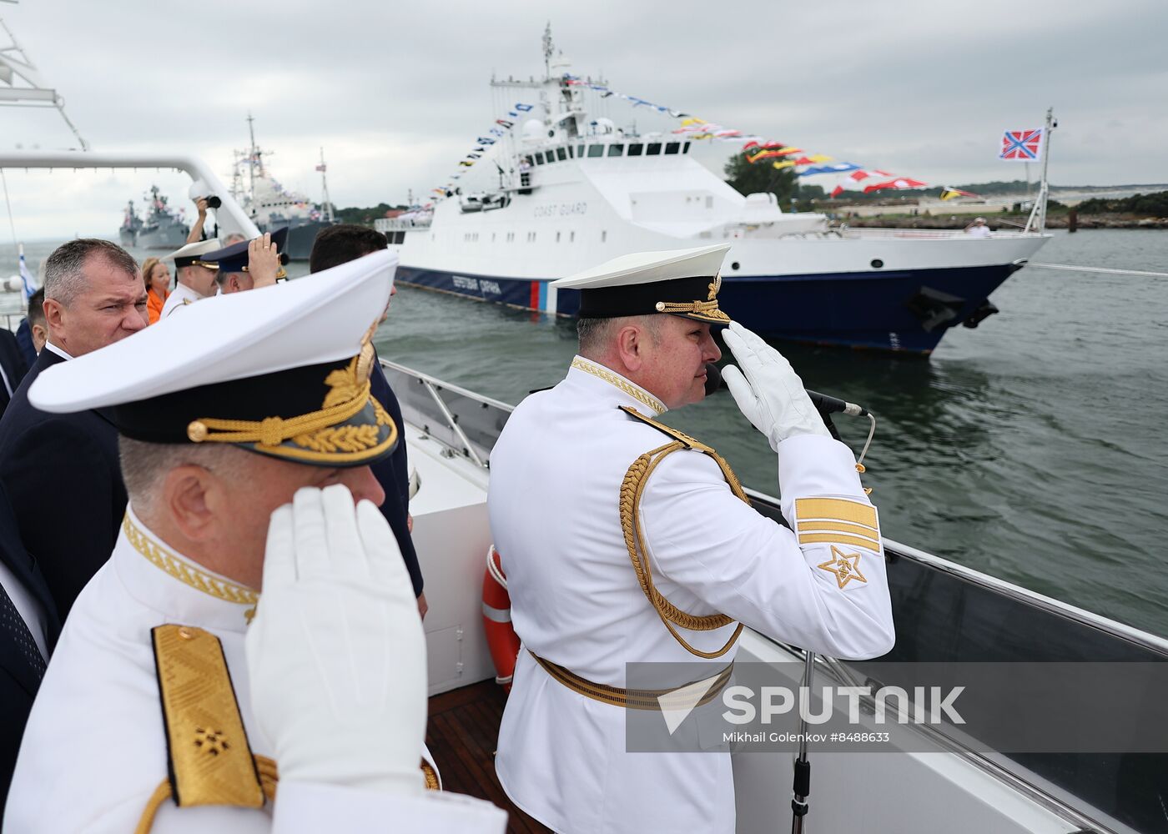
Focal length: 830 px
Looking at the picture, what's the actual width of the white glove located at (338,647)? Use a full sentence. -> Width-wise, the white glove located at (338,647) comes in at 11.5 cm.
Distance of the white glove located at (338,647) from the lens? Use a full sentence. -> The image puts the white glove located at (338,647) at a depth of 53.6 cm.
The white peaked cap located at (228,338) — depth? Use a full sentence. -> The image puts the white peaked cap located at (228,338) at a depth of 60.0 cm.
